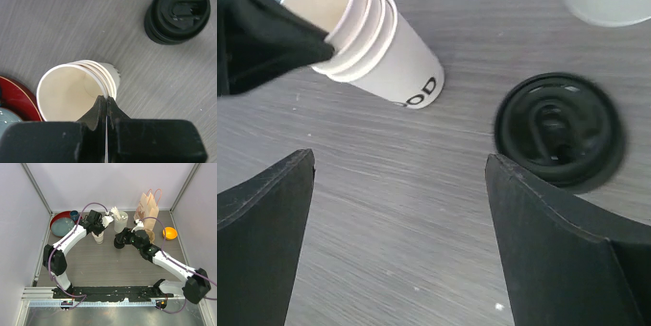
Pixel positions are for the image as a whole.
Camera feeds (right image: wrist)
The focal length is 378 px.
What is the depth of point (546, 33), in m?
0.35
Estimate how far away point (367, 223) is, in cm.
40.5
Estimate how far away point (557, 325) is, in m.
0.08
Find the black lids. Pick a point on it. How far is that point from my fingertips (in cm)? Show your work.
Where the fingertips would meet: pixel (397, 165), depth ≈ 14.9 cm
Black lids: pixel (561, 130), depth ≈ 26.0 cm
Ahead = object depth - fingertip depth = 26.0 - 14.9 = 11.1 cm
Right of the fingertips ≈ 11.1 cm
Down from the fingertips ≈ -1.1 cm
Distance = sqrt(ahead^2 + right^2 + down^2) = sqrt(11.1^2 + 11.1^2 + (-1.1)^2) = 15.7 cm
